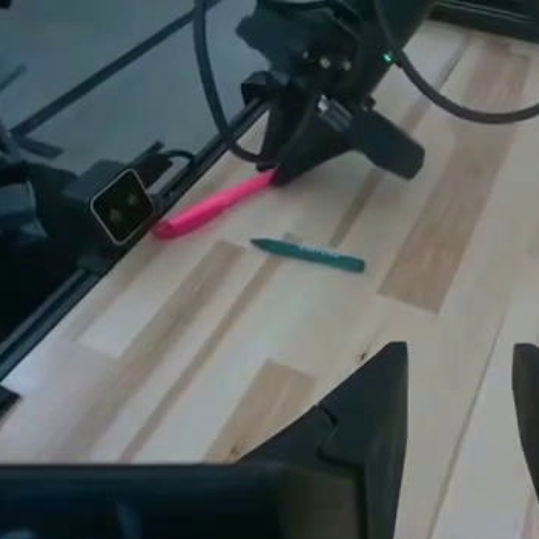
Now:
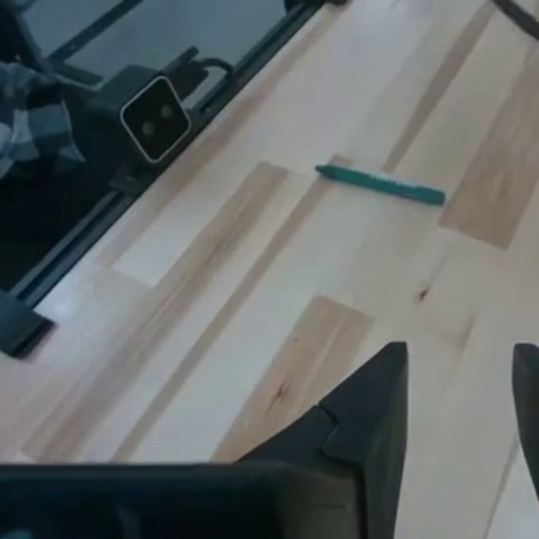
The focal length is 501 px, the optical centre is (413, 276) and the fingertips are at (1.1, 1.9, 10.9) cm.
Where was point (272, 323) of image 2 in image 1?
[227, 386]
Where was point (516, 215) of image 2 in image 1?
[446, 283]
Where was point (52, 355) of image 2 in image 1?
[18, 426]
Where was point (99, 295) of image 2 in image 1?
[64, 368]
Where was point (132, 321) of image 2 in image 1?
[96, 391]
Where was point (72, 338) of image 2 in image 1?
[38, 409]
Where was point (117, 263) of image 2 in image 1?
[82, 337]
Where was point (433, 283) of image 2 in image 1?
[372, 345]
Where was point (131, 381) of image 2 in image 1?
[93, 447]
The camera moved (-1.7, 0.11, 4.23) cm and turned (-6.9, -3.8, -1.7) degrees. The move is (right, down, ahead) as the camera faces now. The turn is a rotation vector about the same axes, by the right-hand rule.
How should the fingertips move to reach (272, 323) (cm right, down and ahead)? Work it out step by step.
Match in image 1: (227, 386)
Lens distortion: small
Corrected for the turn = (227, 386) rotated by (6.9, 3.8, 1.7) degrees = (265, 318)
Parallax in x = 265 - 272 = -7 px, too small to triangulate
Depth ≈ 27.8 cm
Right of the camera = (x - centre x) · depth / focal length = (272 - 413) · 27.8 / 501 = -7.8 cm
Down from the camera = (y - centre y) · depth / focal length = (323 - 276) · 27.8 / 501 = 2.6 cm
From the fingertips = (right, down, depth) - fingertips = (-7.8, 2.6, 27.8) - (1.1, 1.9, 10.9) = (-8.9, 0.7, 16.9) cm
Between the fingers? no
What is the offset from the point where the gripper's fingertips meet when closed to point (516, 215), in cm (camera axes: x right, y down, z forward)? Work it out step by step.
Match in image 1: (446, 283)
Lens distortion: small
Corrected for the turn = (446, 283) rotated by (6.9, 3.8, 1.7) degrees = (481, 224)
Parallax in x = 481 - 516 = -35 px
Pixels from centre = 481 - 413 = 68 px
Depth = (focal length · move right - pixels from centre · move ahead) / parallax = (501 · (-1.7) - 68 · 4.23) / (-35) = (-851.7 - 287.64) / (-35) = -1139.34 / (-35) = 32.6 cm
Right of the camera = (x - centre x) · depth / focal length = (516 - 413) · 32.6 / 501 = 6.7 cm
Down from the camera = (y - centre y) · depth / focal length = (215 - 276) · 32.6 / 501 = -4.0 cm
From the fingertips = (right, down, depth) - fingertips = (6.7, -4.0, 32.6) - (1.1, 1.9, 10.9) = (5.6, -5.9, 21.7) cm
Between the fingers? no
